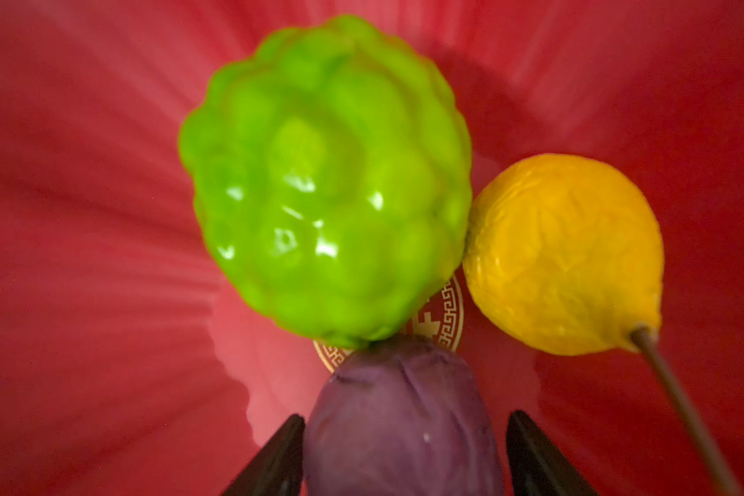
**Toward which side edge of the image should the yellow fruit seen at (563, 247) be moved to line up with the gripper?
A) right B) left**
B

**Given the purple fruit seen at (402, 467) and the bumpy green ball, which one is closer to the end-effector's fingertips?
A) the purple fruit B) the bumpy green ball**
A

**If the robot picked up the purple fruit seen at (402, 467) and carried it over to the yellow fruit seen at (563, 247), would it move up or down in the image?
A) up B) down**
A

